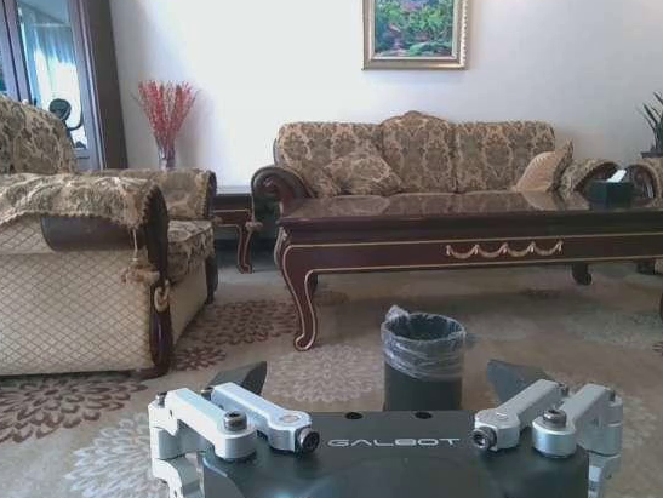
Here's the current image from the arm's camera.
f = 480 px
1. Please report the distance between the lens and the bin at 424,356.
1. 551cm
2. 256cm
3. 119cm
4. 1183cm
3.
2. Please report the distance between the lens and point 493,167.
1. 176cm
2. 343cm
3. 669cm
2.
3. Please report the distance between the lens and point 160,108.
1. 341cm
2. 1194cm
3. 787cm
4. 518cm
1.
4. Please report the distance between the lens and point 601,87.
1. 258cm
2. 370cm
2.
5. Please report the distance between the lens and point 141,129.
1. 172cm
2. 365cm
2.
